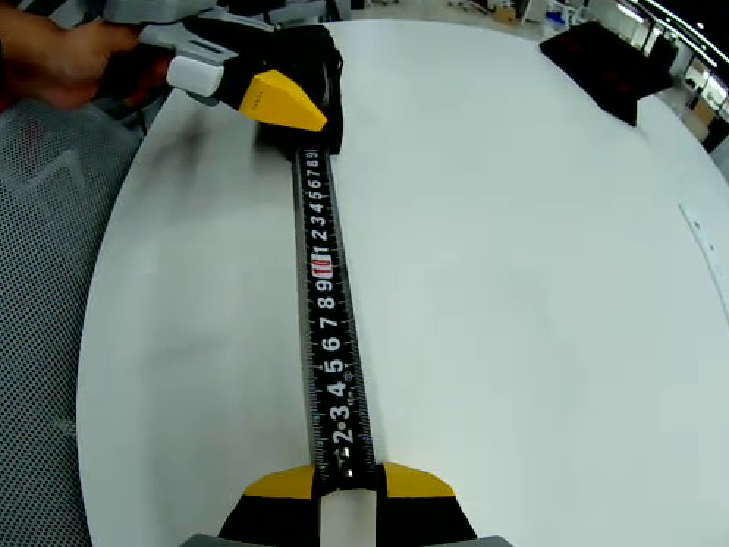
1. Is the surface at x=162, y=442 located more distant from the camera compared to the surface at x=371, y=210? Answer yes or no.
No.
2. I'd like to know how much farther the surface at x=518, y=270 is than the surface at x=439, y=467 from where the camera is.
Around 4.7 centimeters.
3. What's the distance from my viewpoint to the blade at x=324, y=364?
Around 11.6 centimeters.
4. What's the range from the camera to the surface at x=138, y=374?
Around 12.9 centimeters.
